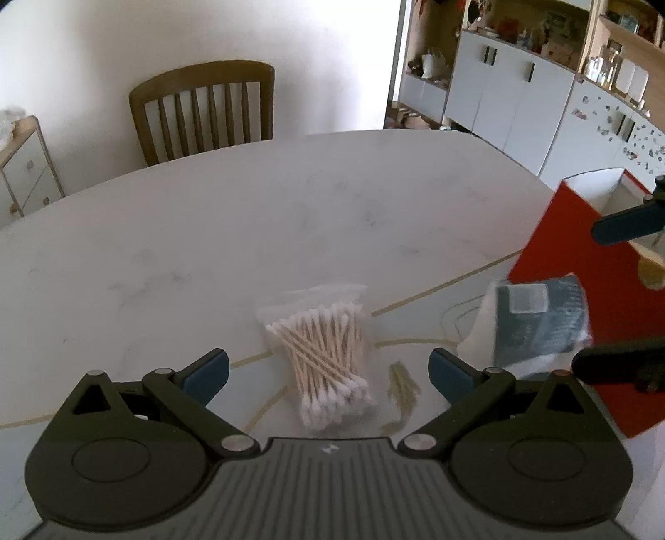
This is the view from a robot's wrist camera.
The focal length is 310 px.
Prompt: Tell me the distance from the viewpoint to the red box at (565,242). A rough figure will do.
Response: 188 millimetres

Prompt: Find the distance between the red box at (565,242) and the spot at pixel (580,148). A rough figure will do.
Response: 1840 millimetres

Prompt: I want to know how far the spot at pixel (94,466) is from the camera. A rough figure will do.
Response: 39 millimetres

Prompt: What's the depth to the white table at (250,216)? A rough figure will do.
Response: 284 millimetres

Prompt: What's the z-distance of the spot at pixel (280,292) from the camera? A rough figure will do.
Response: 229 millimetres

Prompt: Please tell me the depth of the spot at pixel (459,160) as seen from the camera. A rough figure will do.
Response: 405 millimetres

